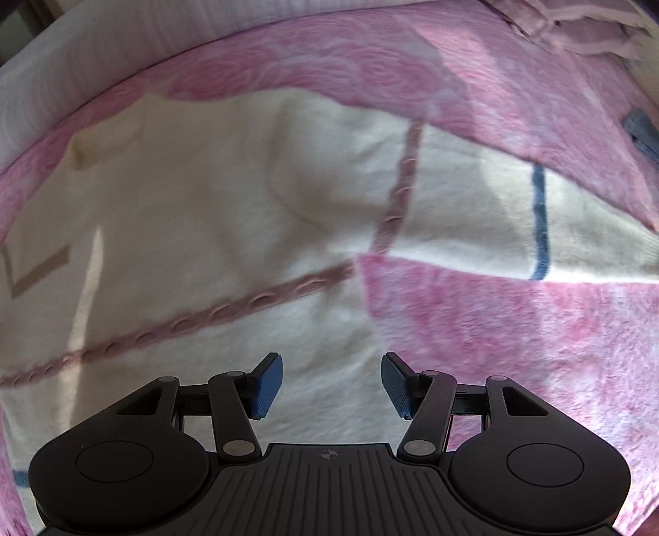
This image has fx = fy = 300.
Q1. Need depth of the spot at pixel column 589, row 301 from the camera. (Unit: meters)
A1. Approx. 0.201 meters

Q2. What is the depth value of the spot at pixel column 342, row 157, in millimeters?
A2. Approx. 243 millimeters

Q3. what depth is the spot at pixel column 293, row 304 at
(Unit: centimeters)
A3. Approx. 20.9 centimeters

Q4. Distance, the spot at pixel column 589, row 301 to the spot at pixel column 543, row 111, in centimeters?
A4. Approx. 24.5 centimeters

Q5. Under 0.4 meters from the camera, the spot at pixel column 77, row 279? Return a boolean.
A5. True

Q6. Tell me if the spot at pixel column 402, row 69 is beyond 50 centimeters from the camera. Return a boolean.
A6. False

